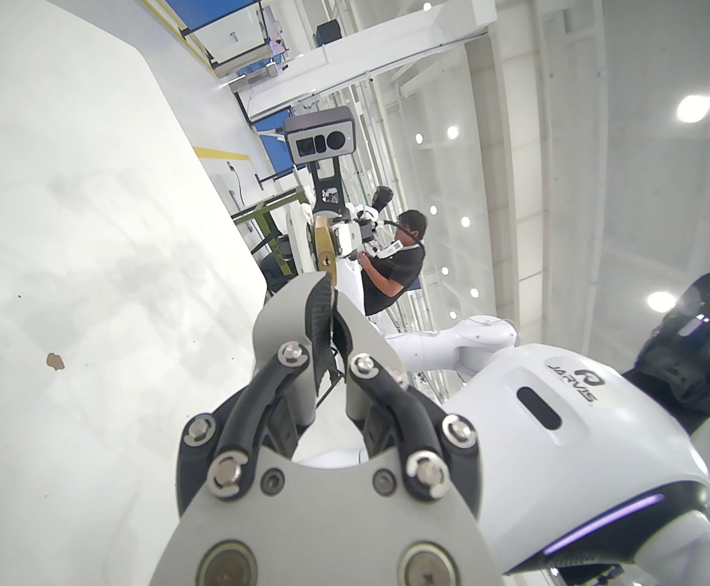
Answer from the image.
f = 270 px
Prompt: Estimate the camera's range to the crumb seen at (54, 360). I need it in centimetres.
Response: From the look of it, the crumb seen at (54, 360) is 18.1 cm from the camera.

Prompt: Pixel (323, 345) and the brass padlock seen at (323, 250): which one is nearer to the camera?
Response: Depth-wise, of pixel (323, 345) and the brass padlock seen at (323, 250), the nearer is pixel (323, 345).

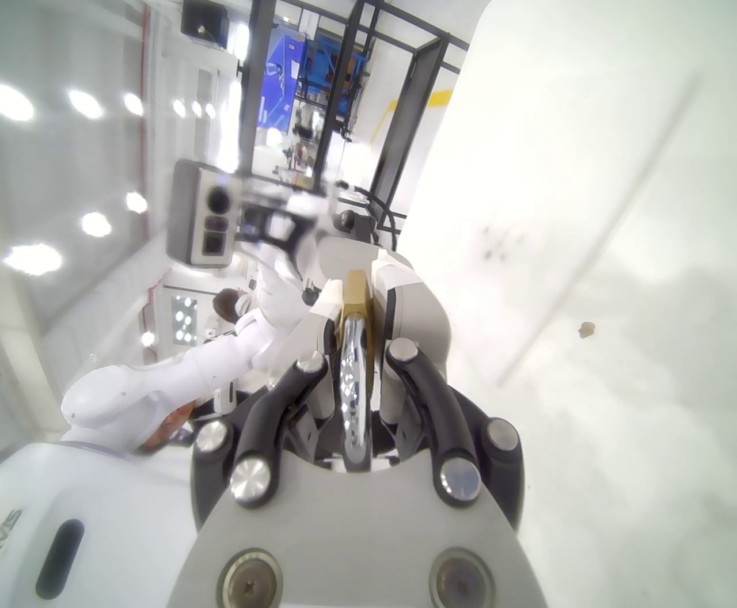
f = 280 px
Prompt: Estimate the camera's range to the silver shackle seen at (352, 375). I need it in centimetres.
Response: From the look of it, the silver shackle seen at (352, 375) is 8.9 cm from the camera.

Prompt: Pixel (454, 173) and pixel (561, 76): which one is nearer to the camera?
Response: Depth-wise, of pixel (454, 173) and pixel (561, 76), the nearer is pixel (561, 76).

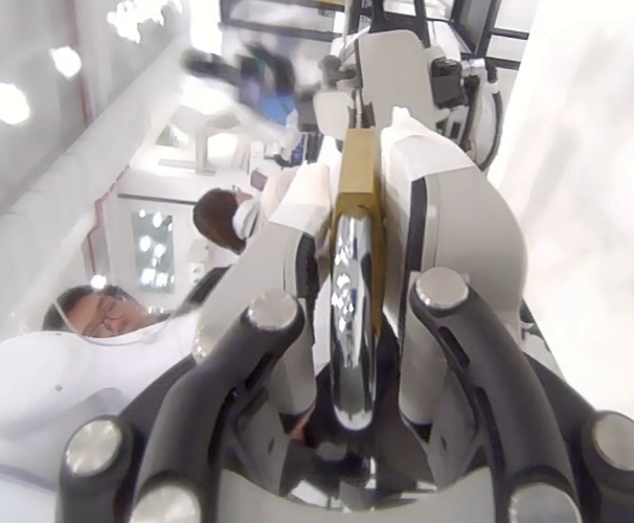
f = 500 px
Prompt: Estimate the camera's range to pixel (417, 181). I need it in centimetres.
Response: From the look of it, pixel (417, 181) is 9.7 cm from the camera.

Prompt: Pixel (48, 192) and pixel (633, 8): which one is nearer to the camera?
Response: Depth-wise, of pixel (48, 192) and pixel (633, 8), the nearer is pixel (633, 8).

